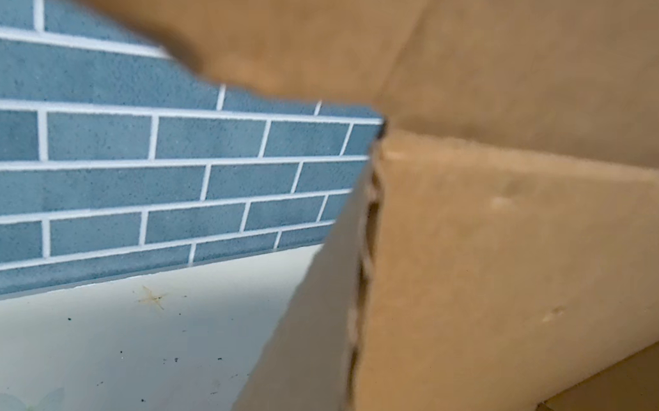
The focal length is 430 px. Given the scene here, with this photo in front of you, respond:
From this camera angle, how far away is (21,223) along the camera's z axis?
1.002 ft

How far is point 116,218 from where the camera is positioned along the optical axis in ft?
1.209

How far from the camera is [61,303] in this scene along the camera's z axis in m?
0.297

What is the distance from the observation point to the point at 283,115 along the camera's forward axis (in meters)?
0.470

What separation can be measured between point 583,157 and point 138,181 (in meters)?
0.356

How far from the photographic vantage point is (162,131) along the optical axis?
37.1 centimetres

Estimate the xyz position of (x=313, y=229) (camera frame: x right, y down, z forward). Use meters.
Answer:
(-0.025, 0.033, 0.592)

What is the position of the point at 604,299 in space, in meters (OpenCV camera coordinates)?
(0.077, 0.028, 0.149)

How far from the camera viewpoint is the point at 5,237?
0.299 meters

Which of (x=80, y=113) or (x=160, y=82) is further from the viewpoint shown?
(x=160, y=82)

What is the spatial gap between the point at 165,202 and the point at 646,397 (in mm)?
364

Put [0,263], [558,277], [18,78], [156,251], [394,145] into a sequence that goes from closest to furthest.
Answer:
[394,145] → [558,277] → [18,78] → [0,263] → [156,251]

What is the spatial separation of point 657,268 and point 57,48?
332 mm

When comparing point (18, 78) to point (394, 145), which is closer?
point (394, 145)

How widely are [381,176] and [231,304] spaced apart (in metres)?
0.344

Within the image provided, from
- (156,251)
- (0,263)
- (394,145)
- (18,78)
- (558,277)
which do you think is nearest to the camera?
(394,145)

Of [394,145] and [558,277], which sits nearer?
[394,145]

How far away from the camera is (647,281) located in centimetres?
15.2

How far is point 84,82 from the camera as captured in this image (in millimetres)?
308

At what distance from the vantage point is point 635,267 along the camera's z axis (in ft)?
0.439

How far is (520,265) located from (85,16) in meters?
0.315

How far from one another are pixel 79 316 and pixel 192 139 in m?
0.182

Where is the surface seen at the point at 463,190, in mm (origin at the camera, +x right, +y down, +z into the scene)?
(18, -1, 70)
